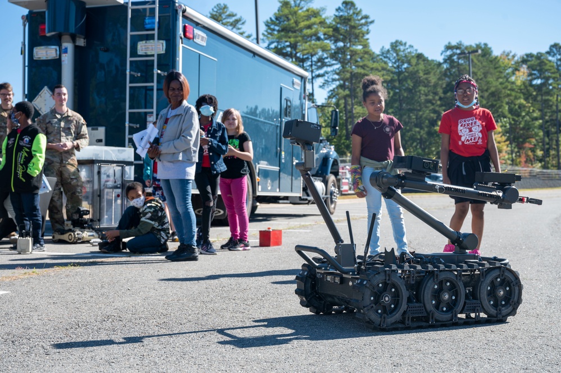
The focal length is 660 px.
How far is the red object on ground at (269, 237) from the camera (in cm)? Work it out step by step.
Opposite edges: (259, 237), (282, 237)
Physical size ≈ 30.0 cm
Size in the image = 282 − 259 = 23 px
Distance from the camera = focal length × physical size ÷ size in the image = 660 × 30.0 ÷ 23 = 860.9 cm
